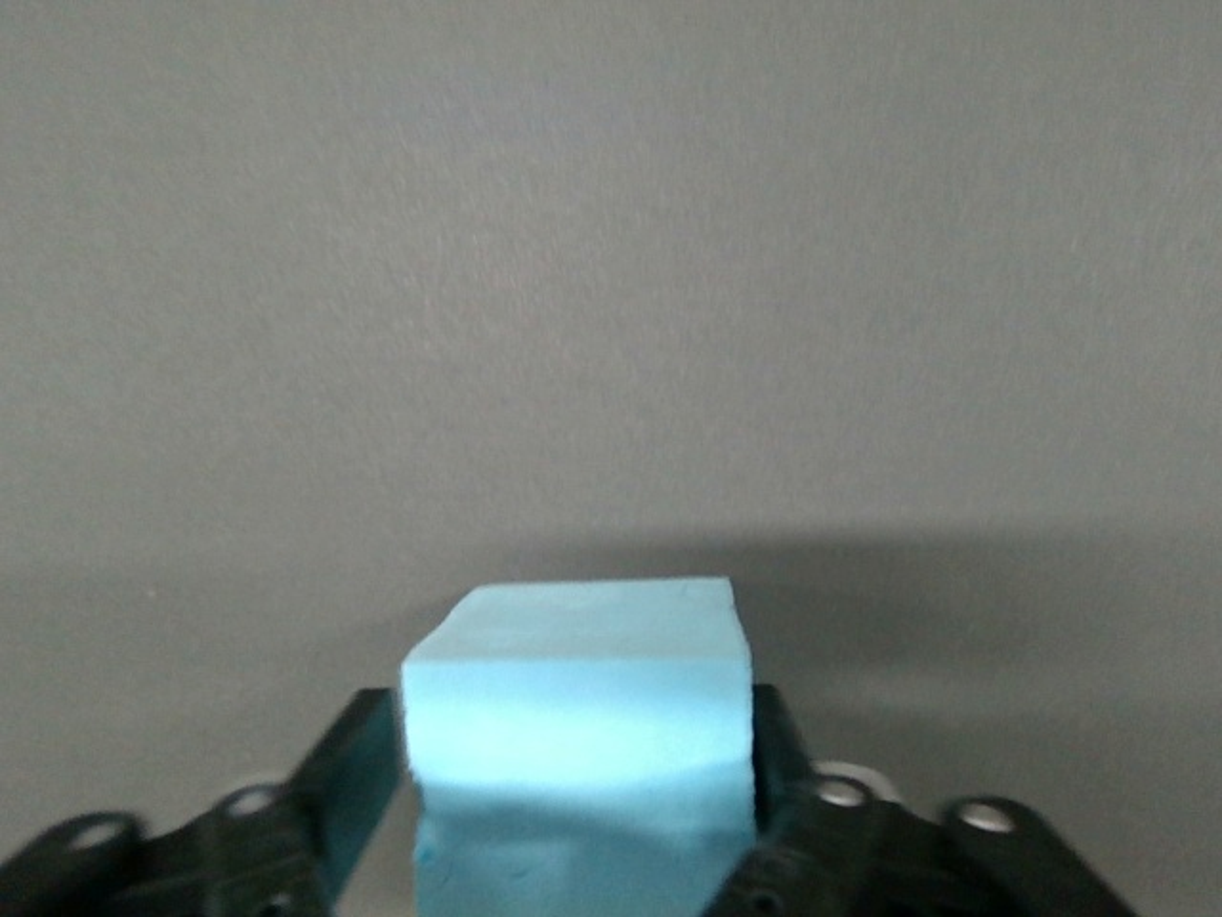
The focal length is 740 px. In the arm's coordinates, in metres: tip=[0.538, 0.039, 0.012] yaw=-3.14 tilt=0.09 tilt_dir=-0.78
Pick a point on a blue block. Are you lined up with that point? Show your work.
Blue block: at (573, 717)
Going straight down, the gripper lands at: (570, 746)
Error right in the image ≈ 0.007 m
Error up in the image ≈ 0.023 m
Image right, in the arm's axes = (cos(yaw), sin(yaw)) = (cos(-3.14), sin(-3.14)) = (-1.000, -0.002)
Image up, in the arm's axes = (-sin(yaw), cos(yaw)) = (0.002, -1.000)
Move = error right * image right + error up * image up = 0.007 * (-1.000, -0.002) + 0.023 * (0.002, -1.000) = (-0.007, -0.023) m
Target = tip + move = (0.538, 0.039) + (-0.007, -0.023) = (0.531, 0.016) m
Distance to move = sqrt((-0.007)^2 + (-0.023)^2) = 0.024 m
Lined up (within 0.02 m)? 0.024 >= 0.02, so no
